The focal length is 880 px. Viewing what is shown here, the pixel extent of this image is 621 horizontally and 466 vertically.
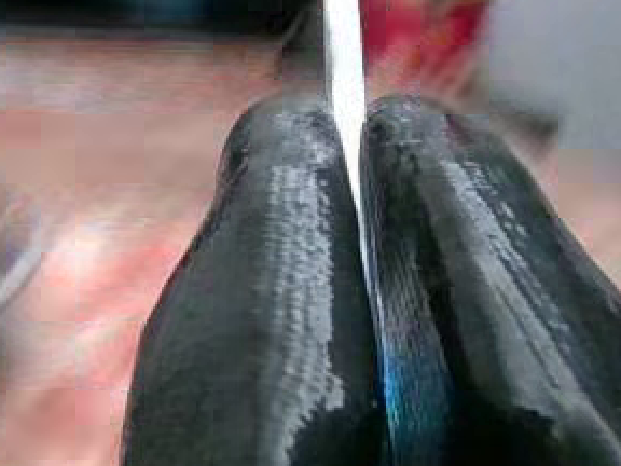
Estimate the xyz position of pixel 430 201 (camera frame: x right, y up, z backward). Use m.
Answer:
(0.009, 0.003, -0.072)

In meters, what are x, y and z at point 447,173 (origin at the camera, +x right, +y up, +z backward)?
(0.011, 0.005, -0.074)

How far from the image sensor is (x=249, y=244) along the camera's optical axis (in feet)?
0.219

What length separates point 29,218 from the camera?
0.321 metres

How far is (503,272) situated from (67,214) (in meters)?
0.429

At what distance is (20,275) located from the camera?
11.11 inches

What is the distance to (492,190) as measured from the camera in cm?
7.2

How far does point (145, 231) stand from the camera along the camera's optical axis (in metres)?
0.457

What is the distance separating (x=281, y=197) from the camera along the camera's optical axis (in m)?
0.073

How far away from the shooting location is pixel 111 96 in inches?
30.41

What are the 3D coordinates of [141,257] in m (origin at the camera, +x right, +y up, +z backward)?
(-0.084, -0.012, -0.421)

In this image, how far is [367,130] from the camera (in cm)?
8.8

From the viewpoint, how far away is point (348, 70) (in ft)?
0.360

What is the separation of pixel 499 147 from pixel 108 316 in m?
0.296
